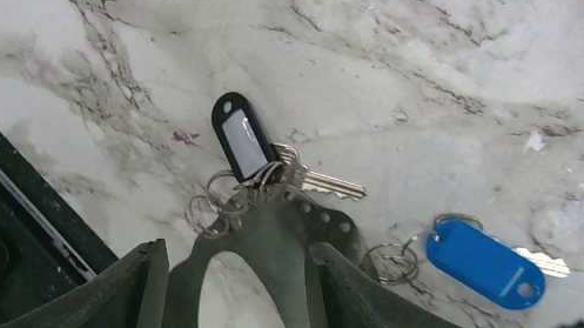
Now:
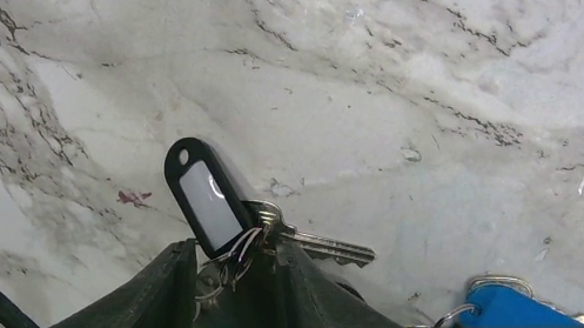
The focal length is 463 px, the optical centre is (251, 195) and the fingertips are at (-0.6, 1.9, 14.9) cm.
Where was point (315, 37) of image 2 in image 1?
[336, 21]
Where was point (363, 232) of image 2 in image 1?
[359, 173]
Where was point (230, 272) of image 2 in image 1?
[254, 197]
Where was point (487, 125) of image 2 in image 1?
[459, 97]
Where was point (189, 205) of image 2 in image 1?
[229, 144]
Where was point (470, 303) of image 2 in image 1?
[434, 231]
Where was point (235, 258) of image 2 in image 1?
[259, 182]
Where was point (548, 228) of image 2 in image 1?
[498, 179]
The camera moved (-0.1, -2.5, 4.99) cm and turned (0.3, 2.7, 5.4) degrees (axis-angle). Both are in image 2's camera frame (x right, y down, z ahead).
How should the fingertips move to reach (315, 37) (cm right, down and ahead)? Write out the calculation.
Same point in image 1: (336, 21)
Lens distortion: small
With the camera's turn undone = (336, 21) rotated by (-0.3, -2.7, -5.4) degrees = (297, 19)
Shift in x = 297 - 315 = -18 px
Pixels from centre = 297 - 251 = 46 px
Depth = (focal length * move right - pixels from centre * move ahead) / shift = (463 * (-0.1) - 46 * 4.99) / (-18) = (-46.3 - 229.54) / (-18) = -275.84 / (-18) = 15.3 cm
Right of the camera = (x - centre x) * depth / focal length = (315 - 251) * 15.3 / 463 = 2.1 cm
Down from the camera = (y - centre y) * depth / focal length = (37 - 195) * 15.3 / 463 = -5.2 cm
From the fingertips = (right, down, depth) - fingertips = (2.1, -5.2, 15.3) - (-0.6, 1.9, 14.9) = (2.7, -7.1, 0.4) cm
Would closing now pinch that exact spot? no
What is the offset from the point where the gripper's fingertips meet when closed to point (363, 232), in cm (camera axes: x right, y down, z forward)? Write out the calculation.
Same point in image 1: (359, 173)
Lens distortion: small
With the camera's turn undone = (359, 173) rotated by (-0.3, -2.7, -5.4) degrees = (334, 167)
Shift in y = 167 - 232 = -65 px
Pixels from centre = 167 - 195 = -28 px
Depth = (focal length * move down - pixels from centre * move ahead) / shift = (463 * (-2.5) - (-28) * 4.99) / (-65) = (-1157.5 - (-139.72)) / (-65) = -1017.78 / (-65) = 15.7 cm
Right of the camera = (x - centre x) * depth / focal length = (363 - 251) * 15.7 / 463 = 3.8 cm
Down from the camera = (y - centre y) * depth / focal length = (232 - 195) * 15.7 / 463 = 1.3 cm
From the fingertips = (right, down, depth) - fingertips = (3.8, 1.3, 15.7) - (-0.6, 1.9, 14.9) = (4.4, -0.6, 0.8) cm
Would closing now pinch that exact spot? maybe
